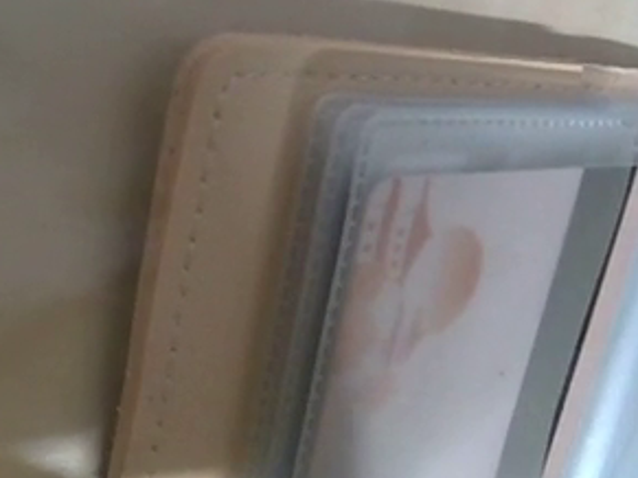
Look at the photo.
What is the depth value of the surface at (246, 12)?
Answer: 8.2 cm
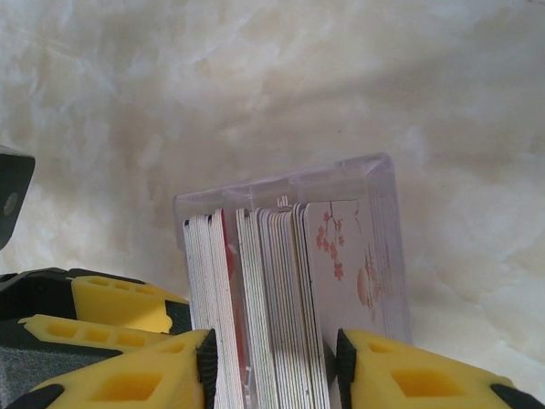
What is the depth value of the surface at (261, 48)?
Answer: 19.1 cm
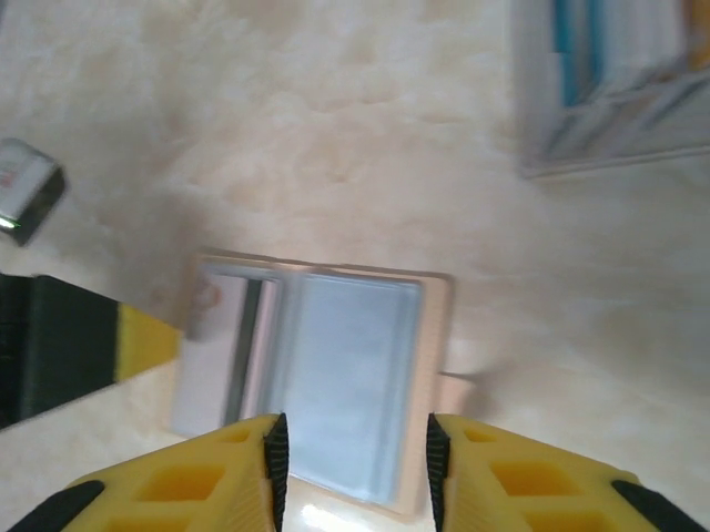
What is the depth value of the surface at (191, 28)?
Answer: 31.4 cm
